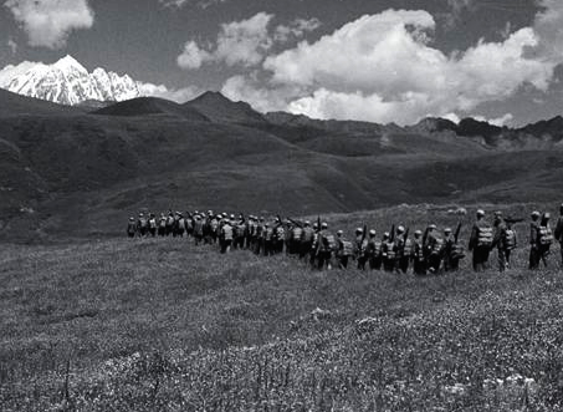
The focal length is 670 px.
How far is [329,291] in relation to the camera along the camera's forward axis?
2861 cm

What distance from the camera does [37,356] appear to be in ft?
64.5

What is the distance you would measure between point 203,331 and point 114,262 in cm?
2245

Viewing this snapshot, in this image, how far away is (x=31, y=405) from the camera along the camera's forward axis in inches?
415

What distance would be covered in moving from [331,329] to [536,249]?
11968 mm

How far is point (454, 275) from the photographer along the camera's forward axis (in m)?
27.2

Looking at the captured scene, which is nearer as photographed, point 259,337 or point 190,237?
point 259,337

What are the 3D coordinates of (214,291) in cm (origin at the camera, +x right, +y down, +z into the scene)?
(-293, 381, 3039)

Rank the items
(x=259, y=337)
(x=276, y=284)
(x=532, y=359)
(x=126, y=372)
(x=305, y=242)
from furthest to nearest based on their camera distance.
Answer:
(x=305, y=242)
(x=276, y=284)
(x=259, y=337)
(x=126, y=372)
(x=532, y=359)

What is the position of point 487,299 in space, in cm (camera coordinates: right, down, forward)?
(535, 243, 1699)

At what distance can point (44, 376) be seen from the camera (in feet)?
50.1

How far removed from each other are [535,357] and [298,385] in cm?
351

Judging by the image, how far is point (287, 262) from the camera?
1531 inches

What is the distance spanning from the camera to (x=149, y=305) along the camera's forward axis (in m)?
28.9

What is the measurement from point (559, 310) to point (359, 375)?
5139 millimetres

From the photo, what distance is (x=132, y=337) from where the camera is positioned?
21909 millimetres

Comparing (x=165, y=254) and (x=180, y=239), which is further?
(x=180, y=239)

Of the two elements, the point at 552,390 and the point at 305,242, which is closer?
the point at 552,390

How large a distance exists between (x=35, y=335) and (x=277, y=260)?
1716 centimetres

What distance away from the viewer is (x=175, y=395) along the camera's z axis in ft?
31.7

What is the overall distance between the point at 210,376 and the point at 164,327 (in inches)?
485

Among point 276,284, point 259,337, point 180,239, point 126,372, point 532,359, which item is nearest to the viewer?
point 532,359

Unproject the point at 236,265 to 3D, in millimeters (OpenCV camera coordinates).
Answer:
(-2381, 3248, 37013)
